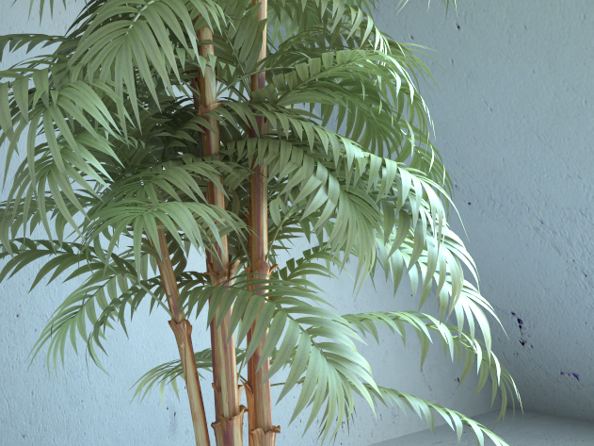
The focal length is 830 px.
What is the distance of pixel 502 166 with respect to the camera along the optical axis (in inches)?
93.7

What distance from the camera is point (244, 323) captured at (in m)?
1.06

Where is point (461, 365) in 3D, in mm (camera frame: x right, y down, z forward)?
(609, 524, 3117)

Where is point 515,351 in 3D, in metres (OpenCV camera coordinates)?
(0.77, 0.45, 2.96)

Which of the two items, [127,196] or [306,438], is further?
[306,438]

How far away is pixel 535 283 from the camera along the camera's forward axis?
2.64 m

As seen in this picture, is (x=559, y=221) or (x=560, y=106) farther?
(x=559, y=221)

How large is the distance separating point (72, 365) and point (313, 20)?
1.19 metres

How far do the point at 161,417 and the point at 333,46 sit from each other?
1334 millimetres

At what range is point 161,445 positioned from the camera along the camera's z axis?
2.38 metres

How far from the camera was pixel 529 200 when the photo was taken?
7.88ft

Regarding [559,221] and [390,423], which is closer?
[559,221]

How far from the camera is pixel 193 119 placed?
1.22 metres

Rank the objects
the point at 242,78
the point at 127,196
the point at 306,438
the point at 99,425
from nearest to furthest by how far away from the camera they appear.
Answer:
the point at 127,196 < the point at 242,78 < the point at 99,425 < the point at 306,438

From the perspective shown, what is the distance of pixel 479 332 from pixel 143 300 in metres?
1.29

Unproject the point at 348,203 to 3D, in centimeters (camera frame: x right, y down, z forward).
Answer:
(7, -3, 108)

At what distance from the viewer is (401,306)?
2.95 meters

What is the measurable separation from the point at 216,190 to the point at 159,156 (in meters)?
0.15

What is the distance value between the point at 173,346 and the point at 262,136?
1276 millimetres

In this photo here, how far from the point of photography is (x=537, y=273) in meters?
2.60

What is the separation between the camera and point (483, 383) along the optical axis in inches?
56.3

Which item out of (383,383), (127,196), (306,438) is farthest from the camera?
(383,383)

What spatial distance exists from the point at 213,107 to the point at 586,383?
2.06 metres
